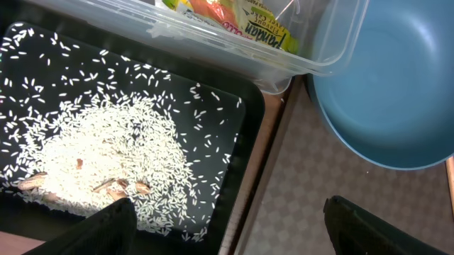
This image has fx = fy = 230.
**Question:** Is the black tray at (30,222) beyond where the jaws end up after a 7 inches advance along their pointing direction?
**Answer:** no

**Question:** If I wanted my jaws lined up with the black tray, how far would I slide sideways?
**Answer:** 7.4 inches left

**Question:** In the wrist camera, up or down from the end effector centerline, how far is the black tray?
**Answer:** 4.1 inches down

